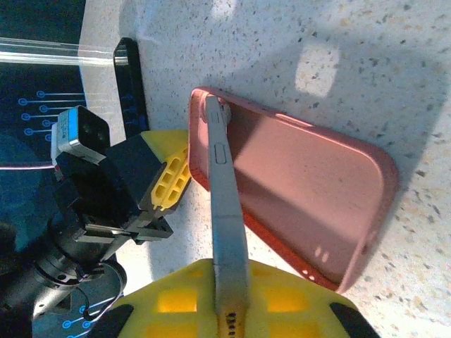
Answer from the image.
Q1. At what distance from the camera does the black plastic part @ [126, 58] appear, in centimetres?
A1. 32 centimeters

